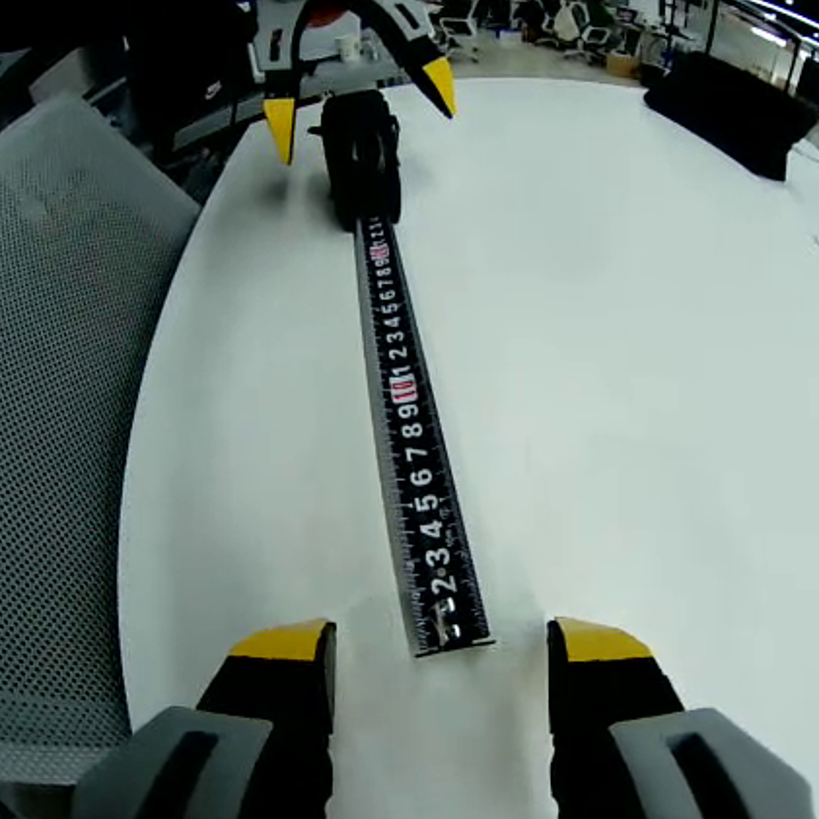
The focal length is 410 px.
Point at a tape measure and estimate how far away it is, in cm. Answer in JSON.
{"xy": [440, 590], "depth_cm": 12.8}
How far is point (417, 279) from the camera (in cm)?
21.8
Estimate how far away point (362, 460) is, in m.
0.169
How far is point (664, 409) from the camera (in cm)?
16.9
